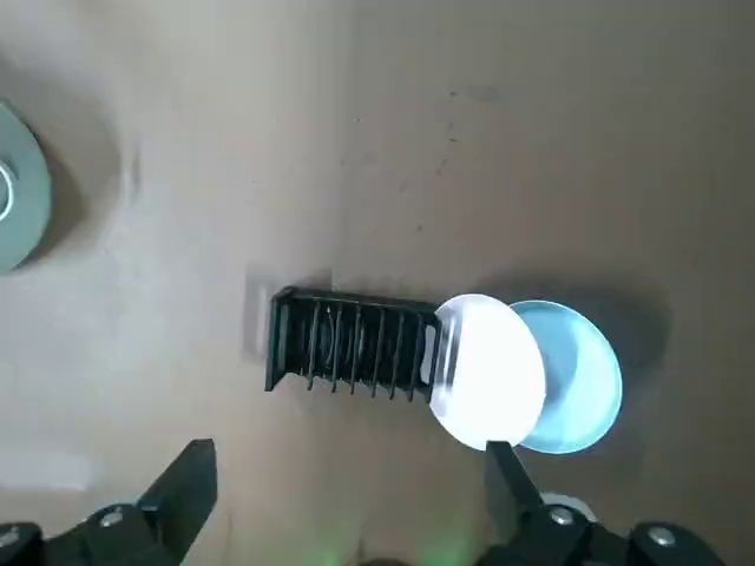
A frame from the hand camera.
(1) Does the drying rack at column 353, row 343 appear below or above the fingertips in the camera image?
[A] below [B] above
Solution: [B]
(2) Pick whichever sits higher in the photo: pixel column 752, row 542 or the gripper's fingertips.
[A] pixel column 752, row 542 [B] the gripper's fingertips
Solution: [B]
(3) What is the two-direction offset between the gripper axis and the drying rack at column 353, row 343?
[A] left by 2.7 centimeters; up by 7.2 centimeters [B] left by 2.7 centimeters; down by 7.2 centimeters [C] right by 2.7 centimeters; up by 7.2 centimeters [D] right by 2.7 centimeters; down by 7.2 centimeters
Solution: [B]
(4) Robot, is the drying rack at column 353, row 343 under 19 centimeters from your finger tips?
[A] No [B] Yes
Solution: [A]
